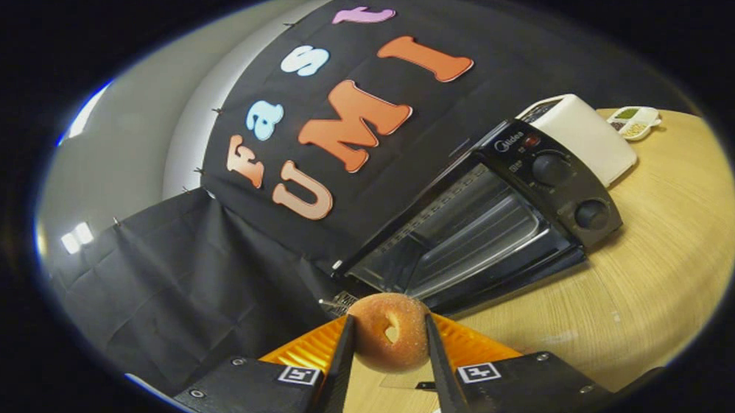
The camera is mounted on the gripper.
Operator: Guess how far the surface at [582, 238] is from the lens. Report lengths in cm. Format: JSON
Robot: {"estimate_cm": 17.6}
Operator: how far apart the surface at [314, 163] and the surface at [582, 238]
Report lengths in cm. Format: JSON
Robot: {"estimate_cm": 89.6}
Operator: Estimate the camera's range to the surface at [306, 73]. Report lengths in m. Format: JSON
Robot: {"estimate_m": 0.770}
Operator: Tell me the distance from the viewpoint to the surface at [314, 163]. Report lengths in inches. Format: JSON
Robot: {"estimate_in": 36.4}
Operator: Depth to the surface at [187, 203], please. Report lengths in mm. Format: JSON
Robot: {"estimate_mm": 1168}
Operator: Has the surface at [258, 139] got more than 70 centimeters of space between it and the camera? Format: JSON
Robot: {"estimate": true}
